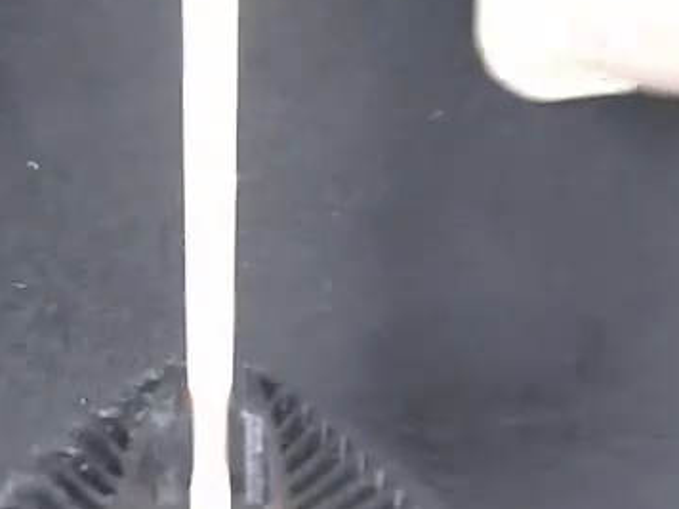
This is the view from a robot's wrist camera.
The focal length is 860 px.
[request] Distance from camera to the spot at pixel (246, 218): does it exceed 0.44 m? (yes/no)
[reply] no
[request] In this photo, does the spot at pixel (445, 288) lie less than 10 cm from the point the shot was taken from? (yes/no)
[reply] no
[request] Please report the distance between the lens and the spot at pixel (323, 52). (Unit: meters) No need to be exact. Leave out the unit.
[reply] 0.20
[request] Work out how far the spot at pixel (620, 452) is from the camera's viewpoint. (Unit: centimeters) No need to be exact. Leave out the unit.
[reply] 24
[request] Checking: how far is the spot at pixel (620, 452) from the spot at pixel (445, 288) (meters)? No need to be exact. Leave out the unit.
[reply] 0.07
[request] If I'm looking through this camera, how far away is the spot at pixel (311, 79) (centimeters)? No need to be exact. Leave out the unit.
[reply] 20
